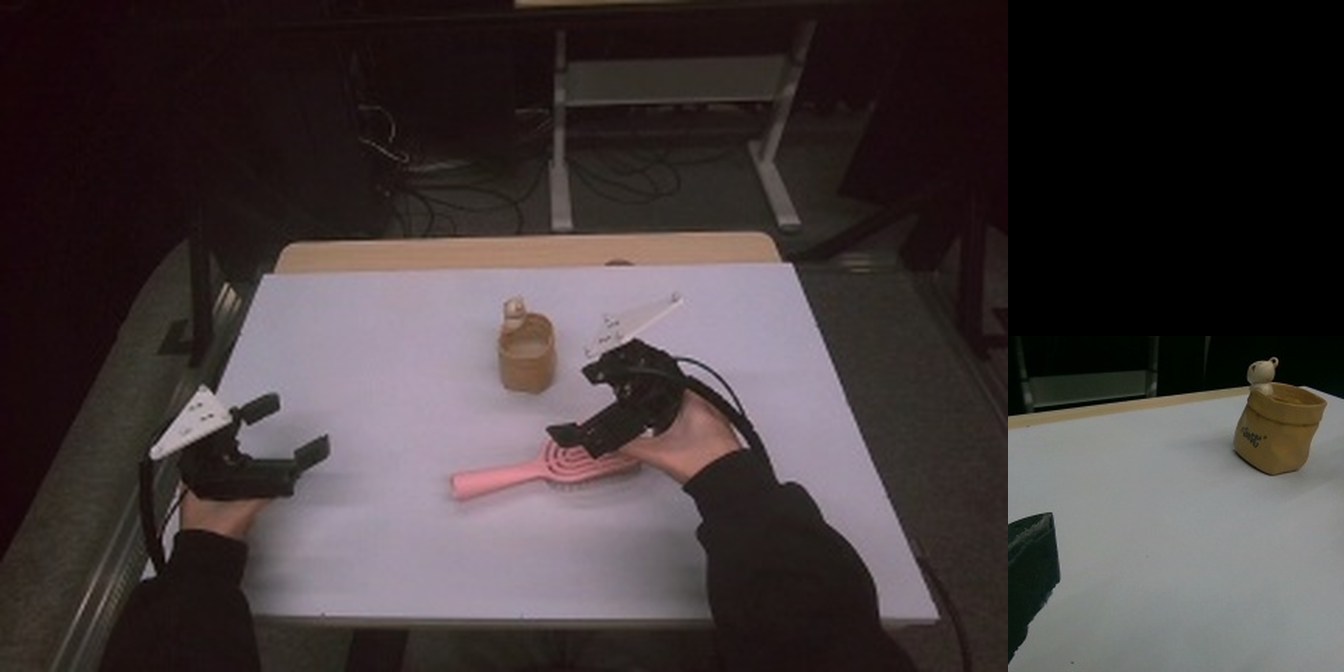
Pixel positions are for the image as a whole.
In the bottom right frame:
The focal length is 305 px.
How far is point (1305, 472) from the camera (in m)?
0.344
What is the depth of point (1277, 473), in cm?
32.8
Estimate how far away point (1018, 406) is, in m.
1.408
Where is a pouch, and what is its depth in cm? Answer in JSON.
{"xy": [1277, 434], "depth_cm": 30.1}
